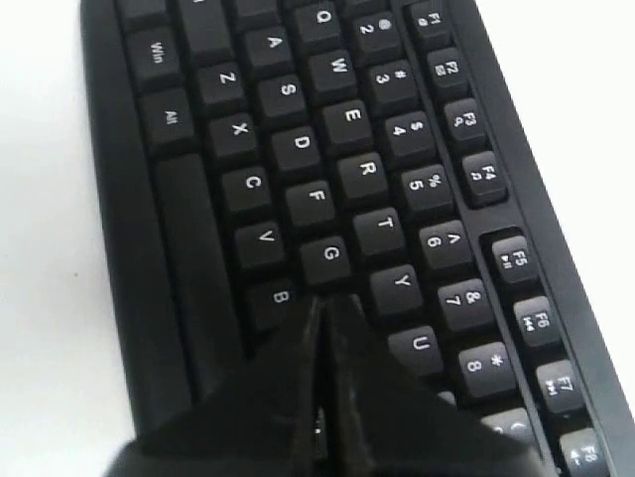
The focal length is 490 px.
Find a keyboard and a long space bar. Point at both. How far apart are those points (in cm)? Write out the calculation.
Keyboard: pixel (292, 148), depth ≈ 16.2 cm
Long space bar: pixel (194, 250), depth ≈ 15.6 cm
Offset across the image ≈ 4.5 cm
Depth offset = 16.2 - 15.6 = 0.6 cm
Distance = √(offset across the image² + depth offset²) = √(4.5² + 0.6²) = 4.5 cm
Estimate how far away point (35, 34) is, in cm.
19.1
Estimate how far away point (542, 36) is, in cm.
19.4
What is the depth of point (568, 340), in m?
0.15
